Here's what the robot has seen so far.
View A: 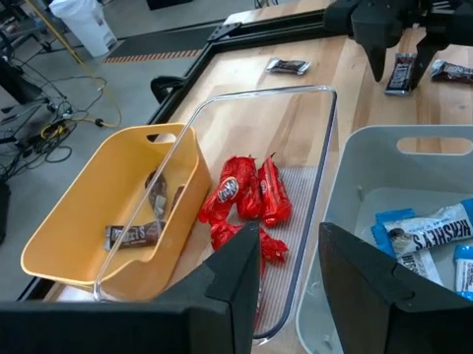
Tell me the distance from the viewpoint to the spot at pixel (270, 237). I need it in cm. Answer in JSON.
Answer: {"value_cm": 31.1}
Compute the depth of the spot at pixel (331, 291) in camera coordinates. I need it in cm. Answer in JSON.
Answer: {"value_cm": 8.9}
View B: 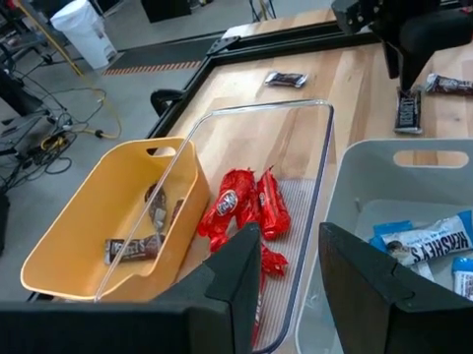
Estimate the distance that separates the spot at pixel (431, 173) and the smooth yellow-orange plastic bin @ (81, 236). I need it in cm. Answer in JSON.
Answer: {"value_cm": 38.5}
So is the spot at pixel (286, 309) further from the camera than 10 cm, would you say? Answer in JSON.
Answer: {"value": true}
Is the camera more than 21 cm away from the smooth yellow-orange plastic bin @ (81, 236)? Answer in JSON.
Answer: {"value": true}
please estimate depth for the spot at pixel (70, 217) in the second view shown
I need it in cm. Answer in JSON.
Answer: {"value_cm": 38.5}
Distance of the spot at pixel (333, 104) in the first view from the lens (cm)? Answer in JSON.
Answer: {"value_cm": 28.0}
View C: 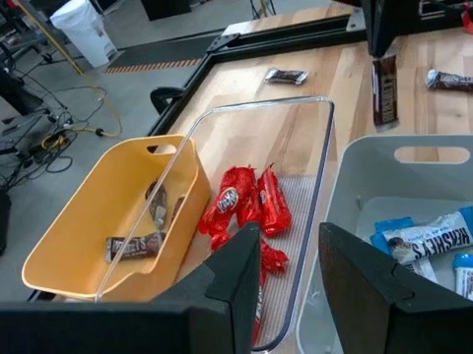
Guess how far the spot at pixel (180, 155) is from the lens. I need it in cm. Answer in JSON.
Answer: {"value_cm": 38.8}
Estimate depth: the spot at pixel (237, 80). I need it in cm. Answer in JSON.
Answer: {"value_cm": 60.3}
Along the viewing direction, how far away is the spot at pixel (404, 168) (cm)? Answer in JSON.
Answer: {"value_cm": 28.1}
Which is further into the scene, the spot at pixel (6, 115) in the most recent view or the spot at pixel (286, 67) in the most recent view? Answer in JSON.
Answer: {"value": "spot at pixel (6, 115) in the most recent view"}
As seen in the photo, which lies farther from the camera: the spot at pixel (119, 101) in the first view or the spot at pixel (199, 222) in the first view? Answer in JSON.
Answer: {"value": "spot at pixel (119, 101) in the first view"}
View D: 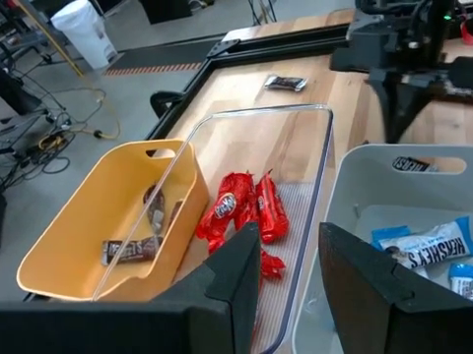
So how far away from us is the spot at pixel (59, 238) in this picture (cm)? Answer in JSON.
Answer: {"value_cm": 37.3}
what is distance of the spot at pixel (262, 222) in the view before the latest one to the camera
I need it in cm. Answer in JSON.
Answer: {"value_cm": 34.0}
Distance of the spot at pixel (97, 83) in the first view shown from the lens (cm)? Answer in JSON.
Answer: {"value_cm": 333.1}
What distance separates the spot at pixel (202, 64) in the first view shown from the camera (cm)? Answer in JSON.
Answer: {"value_cm": 64.4}
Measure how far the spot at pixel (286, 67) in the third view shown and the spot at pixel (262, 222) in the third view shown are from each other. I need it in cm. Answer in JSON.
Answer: {"value_cm": 34.0}
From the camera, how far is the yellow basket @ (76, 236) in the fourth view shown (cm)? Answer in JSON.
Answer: {"value_cm": 39.0}
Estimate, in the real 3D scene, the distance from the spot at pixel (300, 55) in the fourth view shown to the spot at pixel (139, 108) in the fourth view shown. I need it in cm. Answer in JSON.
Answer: {"value_cm": 240.9}
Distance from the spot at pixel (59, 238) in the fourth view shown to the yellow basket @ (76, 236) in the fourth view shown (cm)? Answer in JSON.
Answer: {"value_cm": 2.0}
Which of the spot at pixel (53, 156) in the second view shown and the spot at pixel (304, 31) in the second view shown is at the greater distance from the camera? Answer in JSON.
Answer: {"value": "spot at pixel (53, 156) in the second view shown"}
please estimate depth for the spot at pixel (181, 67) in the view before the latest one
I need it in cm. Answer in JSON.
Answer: {"value_cm": 301.6}
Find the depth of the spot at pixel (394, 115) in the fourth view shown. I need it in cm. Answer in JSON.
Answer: {"value_cm": 34.2}
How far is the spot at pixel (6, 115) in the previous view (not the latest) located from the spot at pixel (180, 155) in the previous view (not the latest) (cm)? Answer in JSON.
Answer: {"value_cm": 404.8}
